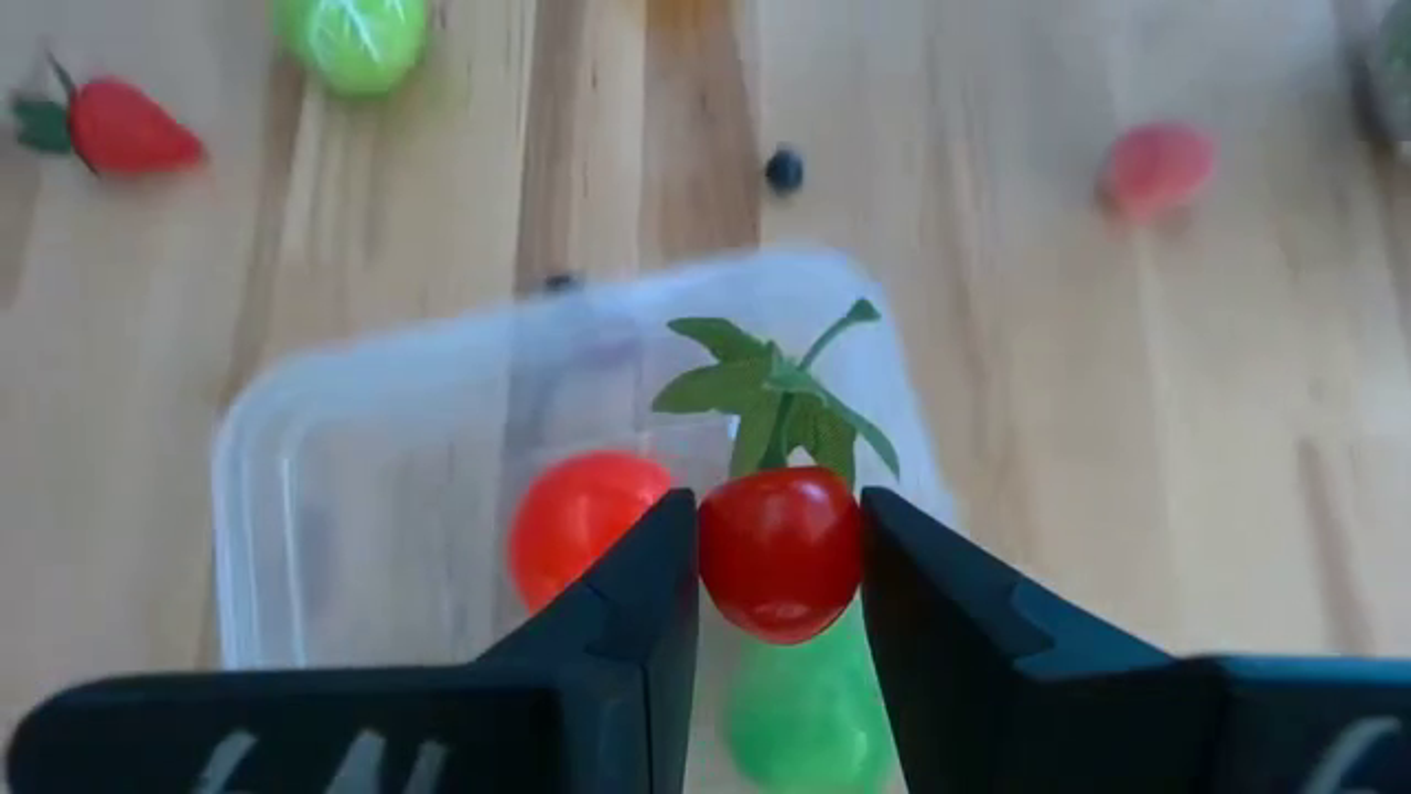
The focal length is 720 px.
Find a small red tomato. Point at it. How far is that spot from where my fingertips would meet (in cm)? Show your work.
Where the fingertips would meet: at (783, 522), depth ≈ 10.9 cm
Small red tomato: at (781, 517), depth ≈ 9.6 cm
Forward = object depth - fingertip depth = 9.6 - 10.9 = -1.3 cm
Right of the fingertips ≈ -0.1 cm
Down from the fingertips ≈ -0.3 cm
Distance = √(forward² + right² + down²) = √((-1.3)² + (-0.1)² + (-0.3)²) = 1.3 cm
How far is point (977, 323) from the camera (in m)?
0.251
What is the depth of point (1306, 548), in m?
0.233
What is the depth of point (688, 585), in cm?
8.1
